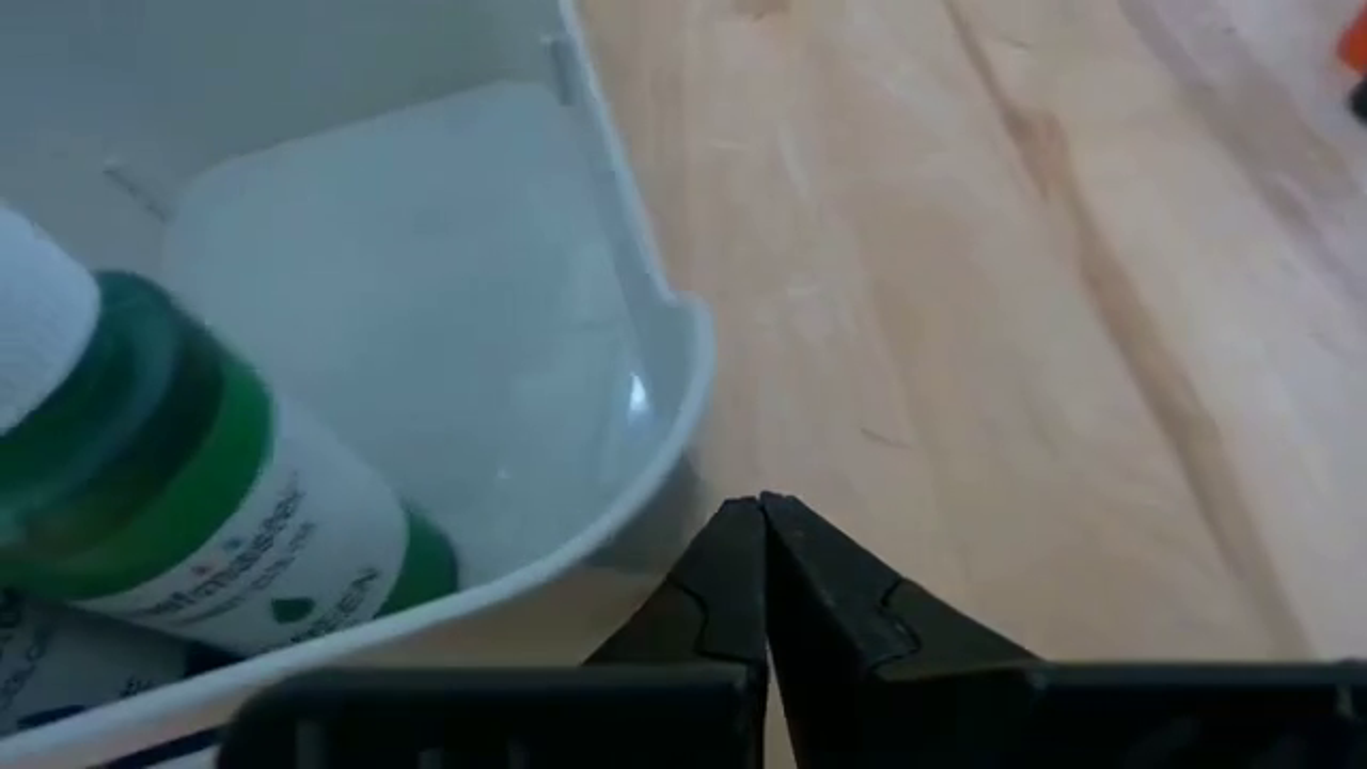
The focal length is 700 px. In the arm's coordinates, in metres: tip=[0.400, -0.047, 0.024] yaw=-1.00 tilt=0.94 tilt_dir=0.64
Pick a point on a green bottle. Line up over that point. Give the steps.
Green bottle: pixel (193, 471)
Going straight down, the gripper lands at: (755, 572)
Error right in the picture ≈ -0.062 m
Error up in the picture ≈ -0.010 m (measured parallel to the ground, though from here the point appears above the landing spot)
Picture right, in the arm's axes = (cos(yaw), sin(yaw)) = (cos(-1.00), sin(-1.00)) = (0.540, -0.841)
Picture up, in the arm's axes = (-sin(yaw), cos(yaw)) = (0.841, 0.540)
Move = error right * picture right + error up * picture up = -0.062 * (0.540, -0.841) + (-0.010) * (0.841, 0.540) = (-0.042, 0.047) m
Target = tip + move = (0.400, -0.047) + (-0.042, 0.047) = (0.358, 0.000) m
Distance to move = sqrt((-0.042)^2 + 0.047^2) = 0.063 m
Lined up already (within 0.02 m)? 0.063 >= 0.02, so no
